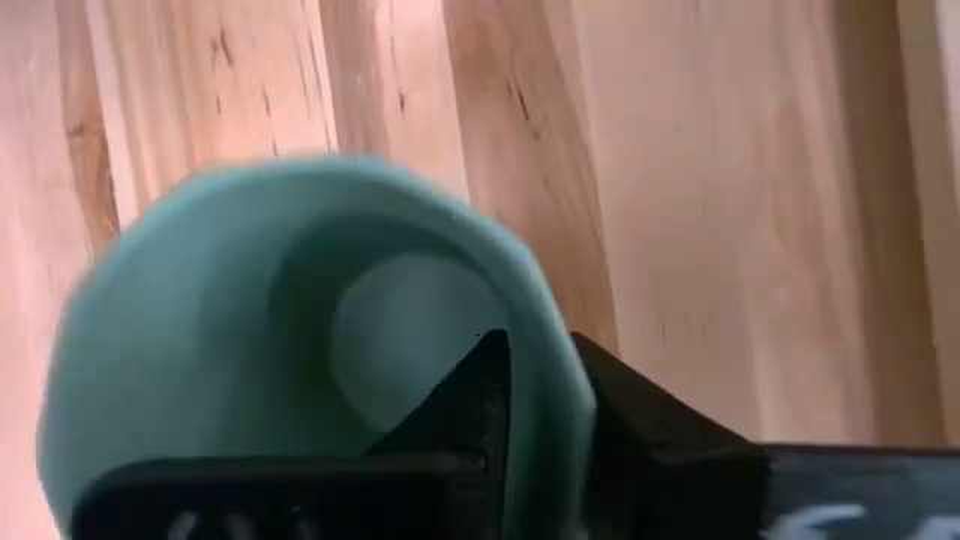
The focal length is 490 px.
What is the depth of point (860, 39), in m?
0.157
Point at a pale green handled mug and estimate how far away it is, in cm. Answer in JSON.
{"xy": [278, 312], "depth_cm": 13.8}
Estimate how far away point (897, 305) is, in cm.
15.8
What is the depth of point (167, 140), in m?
0.178
